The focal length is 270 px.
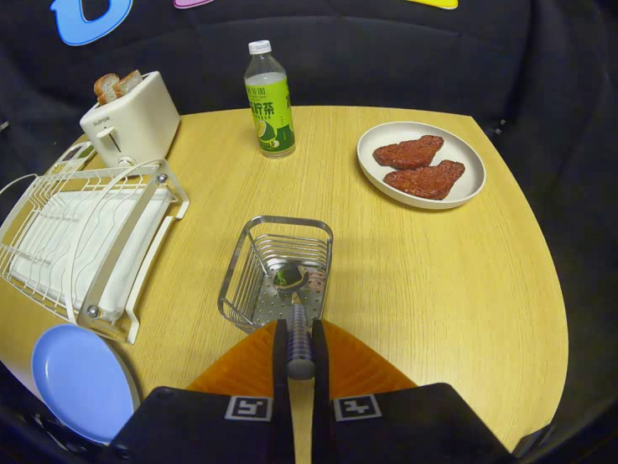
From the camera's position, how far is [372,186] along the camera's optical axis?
0.373 meters

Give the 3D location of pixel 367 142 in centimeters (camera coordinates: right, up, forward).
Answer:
(9.4, 16.2, 40.7)

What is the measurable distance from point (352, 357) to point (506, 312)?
0.250m

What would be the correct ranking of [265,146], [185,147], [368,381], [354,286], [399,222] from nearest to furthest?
[368,381]
[354,286]
[399,222]
[265,146]
[185,147]

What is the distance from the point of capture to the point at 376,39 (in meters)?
0.455

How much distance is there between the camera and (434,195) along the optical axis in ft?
1.104

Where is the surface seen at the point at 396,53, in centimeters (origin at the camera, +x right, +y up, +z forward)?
(20.6, 46.9, 48.2)

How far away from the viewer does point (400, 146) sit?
399mm

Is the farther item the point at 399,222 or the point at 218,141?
the point at 218,141

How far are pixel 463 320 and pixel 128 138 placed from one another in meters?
0.556

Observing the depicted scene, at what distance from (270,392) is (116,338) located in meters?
0.281

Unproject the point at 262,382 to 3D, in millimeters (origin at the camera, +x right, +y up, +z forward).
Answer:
(-17, -63, 86)

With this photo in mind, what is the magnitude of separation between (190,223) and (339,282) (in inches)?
8.57

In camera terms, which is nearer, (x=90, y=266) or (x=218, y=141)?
(x=90, y=266)

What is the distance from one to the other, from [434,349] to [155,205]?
415 mm

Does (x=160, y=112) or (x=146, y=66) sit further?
(x=146, y=66)

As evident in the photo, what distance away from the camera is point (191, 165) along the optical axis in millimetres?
438

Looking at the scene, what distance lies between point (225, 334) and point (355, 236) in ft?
0.634

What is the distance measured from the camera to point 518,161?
63.1 cm

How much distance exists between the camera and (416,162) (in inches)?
14.77

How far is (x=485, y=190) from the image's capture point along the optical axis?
1.160 ft

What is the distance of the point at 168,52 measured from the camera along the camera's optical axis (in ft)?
1.504

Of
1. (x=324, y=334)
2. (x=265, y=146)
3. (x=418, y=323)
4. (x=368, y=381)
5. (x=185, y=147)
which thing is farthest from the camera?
(x=185, y=147)
